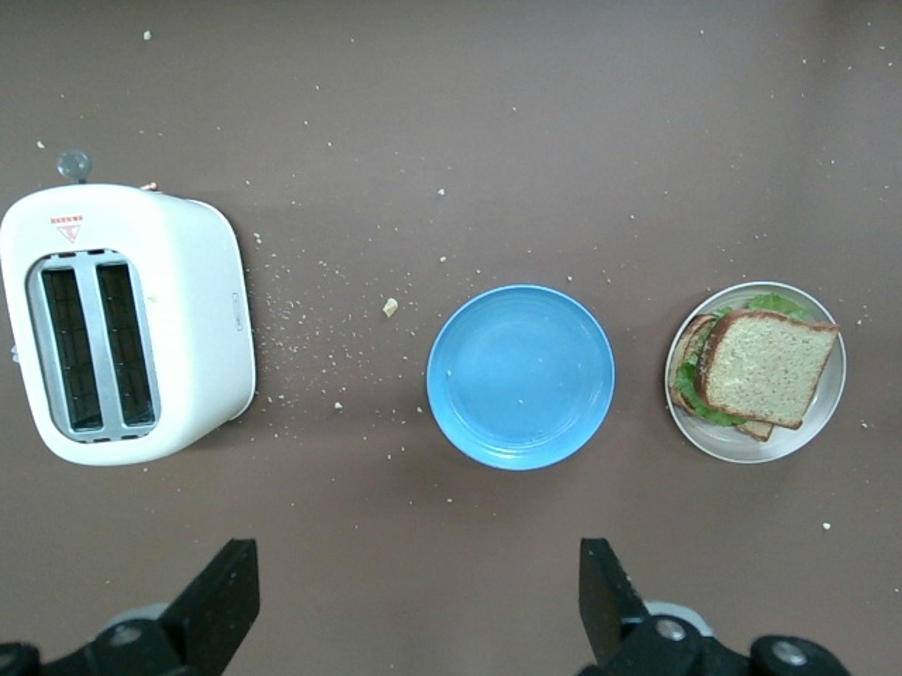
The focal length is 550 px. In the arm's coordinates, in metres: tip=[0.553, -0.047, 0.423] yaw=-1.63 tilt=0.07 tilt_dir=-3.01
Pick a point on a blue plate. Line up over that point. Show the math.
Blue plate: pixel (522, 359)
Where the gripper would land: (441, 343)
Gap right in the picture ~ 0.086 m
Gap up in the picture ~ -0.023 m
Picture right, in the arm's axes = (cos(yaw), sin(yaw)) = (cos(-1.63), sin(-1.63)) = (-0.059, -0.998)
Picture up, in the arm's axes = (-sin(yaw), cos(yaw)) = (0.998, -0.059)
Move = gap right * picture right + gap up * picture up = 0.086 * (-0.059, -0.998) + (-0.023) * (0.998, -0.059) = (-0.028, -0.084) m
New position = tip + move = (0.553, -0.047) + (-0.028, -0.084) = (0.525, -0.131) m
Distance to move = sqrt((-0.028)**2 + (-0.084)**2) = 0.089 m
Already lined up (within 0.02 m)? 0.089 >= 0.02, so no
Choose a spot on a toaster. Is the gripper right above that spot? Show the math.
Toaster: pixel (123, 278)
Where the gripper would land: (441, 343)
Gap right in the picture ~ -0.244 m
Gap up in the picture ~ 0.077 m
Picture right, in the arm's axes = (cos(yaw), sin(yaw)) = (cos(-1.63), sin(-1.63)) = (-0.059, -0.998)
Picture up, in the arm's axes = (-sin(yaw), cos(yaw)) = (0.998, -0.059)
Move = gap right * picture right + gap up * picture up = -0.244 * (-0.059, -0.998) + 0.077 * (0.998, -0.059) = (0.091, 0.239) m
New position = tip + move = (0.553, -0.047) + (0.091, 0.239) = (0.644, 0.192) m
Distance to move = sqrt(0.091**2 + 0.239**2) = 0.256 m
Lined up (within 0.02 m)? 0.256 >= 0.02, so no
